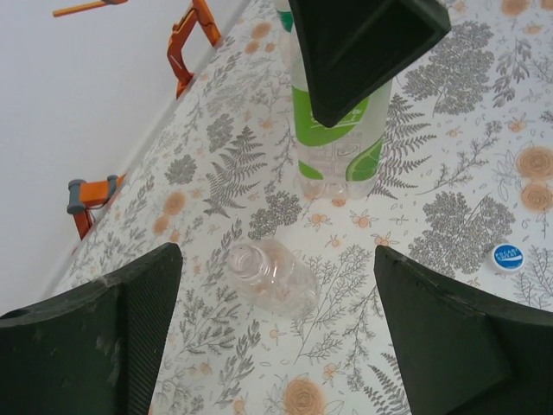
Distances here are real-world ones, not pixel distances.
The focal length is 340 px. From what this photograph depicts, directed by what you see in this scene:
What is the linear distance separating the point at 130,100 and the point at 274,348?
487 mm

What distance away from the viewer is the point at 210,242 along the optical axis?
0.491 metres

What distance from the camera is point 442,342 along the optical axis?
9.2 centimetres

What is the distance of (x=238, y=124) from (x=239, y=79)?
0.325 feet

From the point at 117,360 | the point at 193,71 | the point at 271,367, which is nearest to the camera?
the point at 117,360

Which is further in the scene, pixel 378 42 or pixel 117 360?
pixel 378 42

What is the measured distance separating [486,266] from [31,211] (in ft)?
2.120

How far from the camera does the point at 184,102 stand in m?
0.631

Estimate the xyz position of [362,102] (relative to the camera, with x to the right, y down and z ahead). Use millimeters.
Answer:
(48, -56, 180)

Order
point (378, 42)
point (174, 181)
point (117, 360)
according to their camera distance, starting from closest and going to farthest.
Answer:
point (117, 360) < point (378, 42) < point (174, 181)

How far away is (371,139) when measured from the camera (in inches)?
7.99

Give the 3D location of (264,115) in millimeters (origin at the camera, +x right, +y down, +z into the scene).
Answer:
(-14, -149, 544)

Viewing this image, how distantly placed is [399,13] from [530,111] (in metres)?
0.370

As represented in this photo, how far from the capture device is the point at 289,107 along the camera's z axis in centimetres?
53.2

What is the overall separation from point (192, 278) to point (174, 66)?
41.6cm

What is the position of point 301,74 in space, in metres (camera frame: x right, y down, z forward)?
(0.015, -0.072, 0.182)

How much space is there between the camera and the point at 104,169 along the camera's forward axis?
2.019 feet

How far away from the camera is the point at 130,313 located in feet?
0.317

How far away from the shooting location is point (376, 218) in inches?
16.25

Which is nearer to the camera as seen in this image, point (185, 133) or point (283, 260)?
point (283, 260)

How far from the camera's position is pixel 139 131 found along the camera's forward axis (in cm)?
64.3

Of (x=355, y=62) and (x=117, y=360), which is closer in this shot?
(x=117, y=360)

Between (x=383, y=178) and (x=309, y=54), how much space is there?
304 mm
